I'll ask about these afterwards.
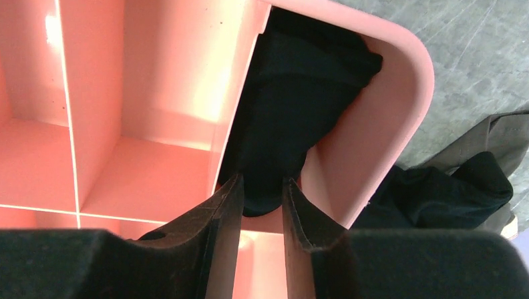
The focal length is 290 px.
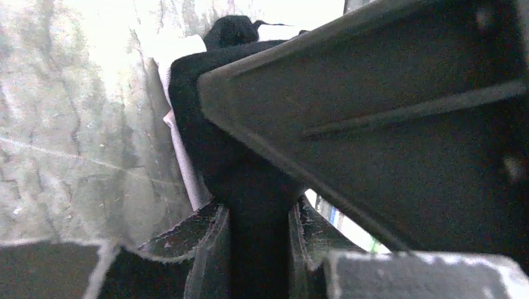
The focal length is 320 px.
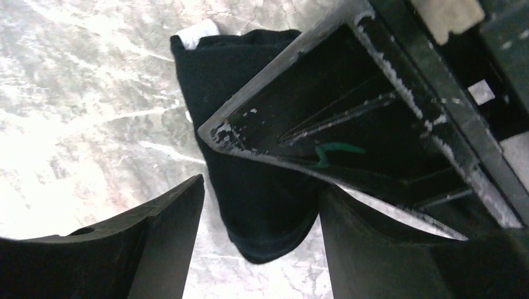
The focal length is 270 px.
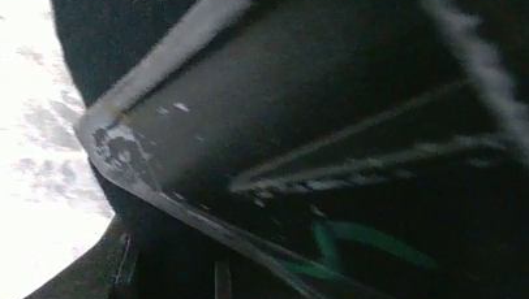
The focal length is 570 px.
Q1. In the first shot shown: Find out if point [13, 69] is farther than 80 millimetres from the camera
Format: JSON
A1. {"value": true}

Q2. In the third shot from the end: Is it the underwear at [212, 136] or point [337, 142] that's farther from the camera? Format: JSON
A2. {"value": "underwear at [212, 136]"}

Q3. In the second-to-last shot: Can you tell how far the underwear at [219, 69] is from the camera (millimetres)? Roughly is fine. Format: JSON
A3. {"value_mm": 105}

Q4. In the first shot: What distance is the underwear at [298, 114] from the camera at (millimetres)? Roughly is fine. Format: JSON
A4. {"value_mm": 131}

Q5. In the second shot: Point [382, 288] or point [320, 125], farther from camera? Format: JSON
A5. {"value": "point [320, 125]"}

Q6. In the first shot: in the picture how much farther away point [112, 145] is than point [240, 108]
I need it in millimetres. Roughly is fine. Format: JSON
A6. {"value_mm": 41}

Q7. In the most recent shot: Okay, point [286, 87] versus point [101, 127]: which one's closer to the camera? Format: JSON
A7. {"value": "point [286, 87]"}

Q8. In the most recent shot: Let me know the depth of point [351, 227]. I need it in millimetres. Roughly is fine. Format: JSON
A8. {"value_mm": 70}

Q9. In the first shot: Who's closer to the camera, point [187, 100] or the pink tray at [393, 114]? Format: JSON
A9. {"value": "pink tray at [393, 114]"}

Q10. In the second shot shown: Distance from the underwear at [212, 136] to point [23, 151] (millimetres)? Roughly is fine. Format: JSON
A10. {"value_mm": 50}

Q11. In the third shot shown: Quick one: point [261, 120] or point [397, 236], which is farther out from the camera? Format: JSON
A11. {"value": "point [261, 120]"}

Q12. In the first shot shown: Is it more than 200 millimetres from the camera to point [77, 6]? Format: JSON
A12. {"value": false}

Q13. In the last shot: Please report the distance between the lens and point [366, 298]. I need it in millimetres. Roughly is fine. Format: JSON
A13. {"value_mm": 78}

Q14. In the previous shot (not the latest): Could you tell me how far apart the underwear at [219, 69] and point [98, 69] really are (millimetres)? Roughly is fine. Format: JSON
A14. {"value_mm": 66}

